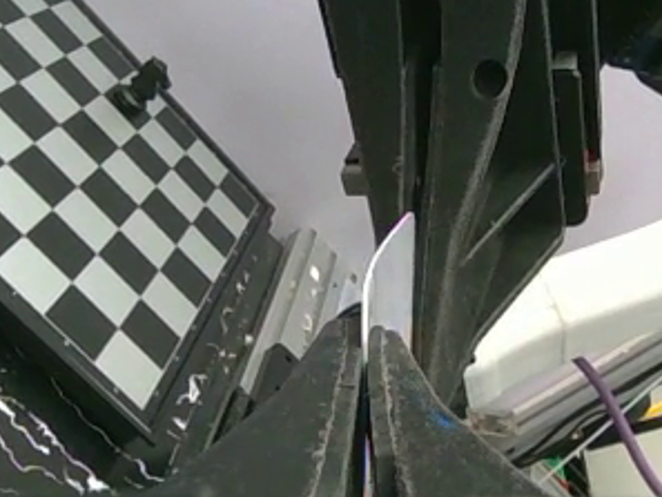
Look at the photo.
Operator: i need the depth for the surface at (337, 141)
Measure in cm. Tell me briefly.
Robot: The camera sees the surface at (337, 141) at a depth of 76.9 cm.
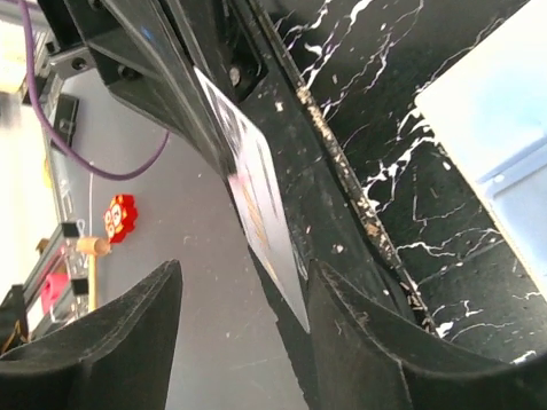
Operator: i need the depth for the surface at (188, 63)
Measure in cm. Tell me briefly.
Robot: The camera sees the surface at (188, 63) at a depth of 14.0 cm.
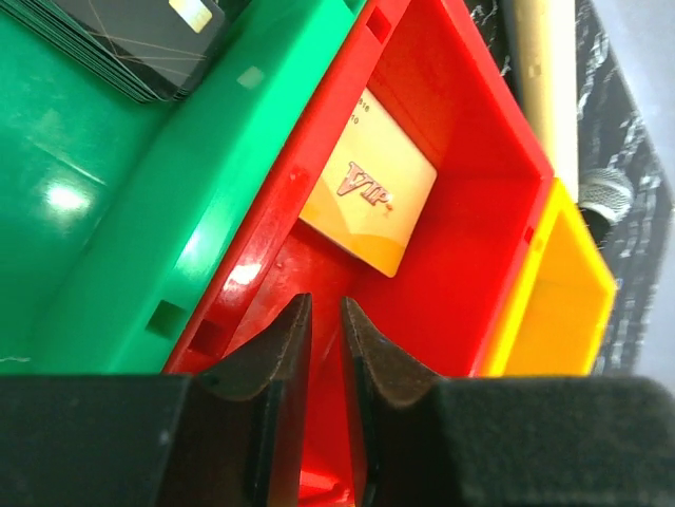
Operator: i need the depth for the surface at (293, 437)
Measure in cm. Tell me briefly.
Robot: The camera sees the surface at (293, 437) at a depth of 8.4 cm.
